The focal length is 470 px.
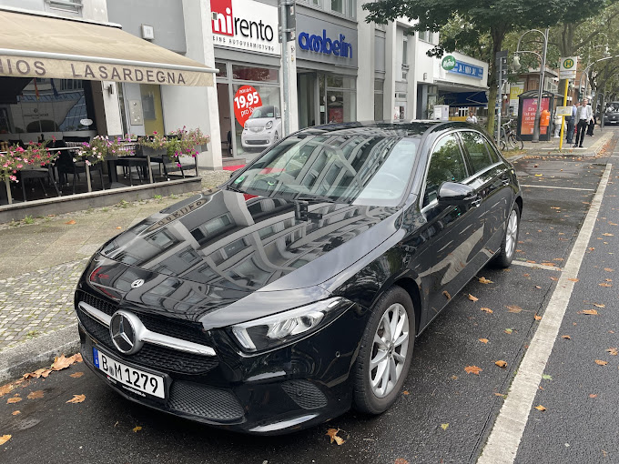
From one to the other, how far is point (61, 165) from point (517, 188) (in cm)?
770

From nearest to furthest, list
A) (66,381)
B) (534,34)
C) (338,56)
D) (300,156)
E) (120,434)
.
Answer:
(120,434), (66,381), (300,156), (338,56), (534,34)

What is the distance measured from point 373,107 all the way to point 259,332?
70.1 feet

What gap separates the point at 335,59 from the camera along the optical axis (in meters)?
19.0

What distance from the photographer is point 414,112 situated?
2648 cm

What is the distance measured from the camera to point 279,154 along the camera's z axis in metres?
4.09

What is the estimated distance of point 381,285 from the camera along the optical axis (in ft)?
8.13

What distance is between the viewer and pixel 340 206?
123 inches

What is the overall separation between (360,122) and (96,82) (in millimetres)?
8483

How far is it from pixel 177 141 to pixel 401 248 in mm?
7175

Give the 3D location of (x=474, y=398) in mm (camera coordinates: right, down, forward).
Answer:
(1010, 1021, 2867)

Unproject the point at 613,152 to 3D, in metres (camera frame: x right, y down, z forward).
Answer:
(12.94, -3.40, 20.00)

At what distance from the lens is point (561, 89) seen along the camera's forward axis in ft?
90.8

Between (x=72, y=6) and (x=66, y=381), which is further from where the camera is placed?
(x=72, y=6)

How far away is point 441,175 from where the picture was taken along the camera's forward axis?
3.55m

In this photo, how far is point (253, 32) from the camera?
14.4 meters

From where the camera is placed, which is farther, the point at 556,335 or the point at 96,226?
the point at 96,226

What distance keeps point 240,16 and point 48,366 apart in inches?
503

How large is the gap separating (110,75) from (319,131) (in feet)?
15.6

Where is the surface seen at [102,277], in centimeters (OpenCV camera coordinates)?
(-114, 25, 258)

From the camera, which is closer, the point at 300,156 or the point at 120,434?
the point at 120,434

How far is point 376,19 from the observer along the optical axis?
18.5m

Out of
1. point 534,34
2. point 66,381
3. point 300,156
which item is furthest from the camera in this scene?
point 534,34
